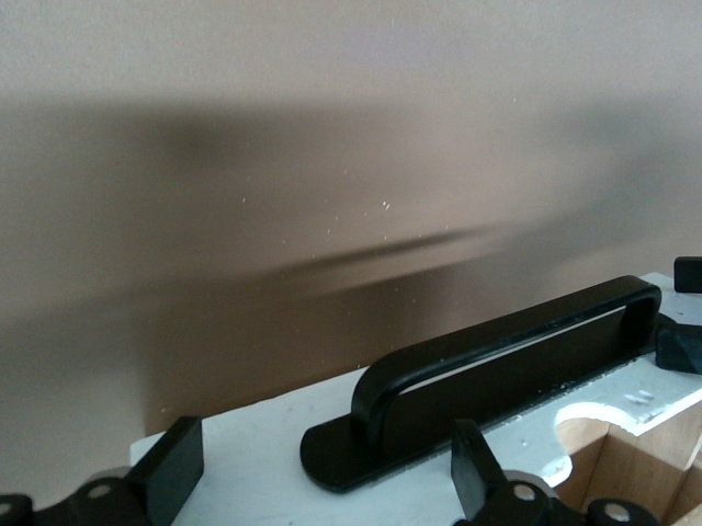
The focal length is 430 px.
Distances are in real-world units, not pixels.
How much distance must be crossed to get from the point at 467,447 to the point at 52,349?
0.775 ft

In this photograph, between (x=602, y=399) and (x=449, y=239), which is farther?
(x=449, y=239)

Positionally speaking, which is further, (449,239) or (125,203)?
(449,239)

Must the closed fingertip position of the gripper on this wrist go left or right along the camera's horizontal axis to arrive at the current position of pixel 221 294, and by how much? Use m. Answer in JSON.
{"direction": "left", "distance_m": 0.077}

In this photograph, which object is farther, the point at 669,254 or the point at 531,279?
the point at 669,254

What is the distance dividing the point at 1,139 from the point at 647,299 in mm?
325

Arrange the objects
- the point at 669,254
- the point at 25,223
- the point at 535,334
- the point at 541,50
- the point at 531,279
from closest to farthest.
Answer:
the point at 535,334 < the point at 25,223 < the point at 541,50 < the point at 531,279 < the point at 669,254

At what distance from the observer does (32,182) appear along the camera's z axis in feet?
0.67

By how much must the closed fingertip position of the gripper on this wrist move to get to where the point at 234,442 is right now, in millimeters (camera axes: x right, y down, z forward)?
(-37, 6, 1)

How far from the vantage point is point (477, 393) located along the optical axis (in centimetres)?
18.2

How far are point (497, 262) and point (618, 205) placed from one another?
168 millimetres

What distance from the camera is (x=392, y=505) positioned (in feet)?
0.47

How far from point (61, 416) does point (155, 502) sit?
0.633 feet

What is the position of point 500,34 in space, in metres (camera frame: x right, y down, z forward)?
(0.103, -0.165, 0.297)

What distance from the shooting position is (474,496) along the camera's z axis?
11.8cm

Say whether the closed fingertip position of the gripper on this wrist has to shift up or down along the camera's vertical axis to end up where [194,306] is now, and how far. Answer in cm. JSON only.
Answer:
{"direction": "up", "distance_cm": 3.8}

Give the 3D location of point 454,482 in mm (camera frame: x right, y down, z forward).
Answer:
(34, 72, 142)

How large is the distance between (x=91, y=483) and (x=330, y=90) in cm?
22.7

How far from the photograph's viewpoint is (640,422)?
0.18m

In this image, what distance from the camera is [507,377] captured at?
0.629 ft

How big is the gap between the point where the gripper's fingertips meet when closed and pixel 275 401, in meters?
0.04

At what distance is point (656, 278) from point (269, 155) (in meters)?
0.28

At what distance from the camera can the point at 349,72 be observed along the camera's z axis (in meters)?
0.26

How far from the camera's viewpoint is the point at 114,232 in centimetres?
23.2

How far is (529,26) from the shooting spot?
1.003 ft

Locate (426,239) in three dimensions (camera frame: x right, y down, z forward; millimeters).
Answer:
(57, -23, 341)

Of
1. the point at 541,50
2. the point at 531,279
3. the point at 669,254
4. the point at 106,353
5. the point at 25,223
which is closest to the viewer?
the point at 25,223
